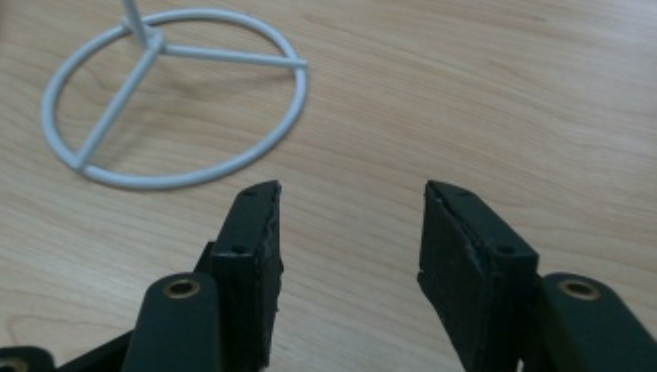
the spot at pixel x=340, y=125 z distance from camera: 215 millimetres
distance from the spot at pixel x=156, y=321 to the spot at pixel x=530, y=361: 59 millimetres
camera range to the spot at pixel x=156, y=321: 60 millimetres
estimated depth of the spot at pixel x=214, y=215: 181 millimetres
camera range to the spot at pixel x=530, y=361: 72 millimetres
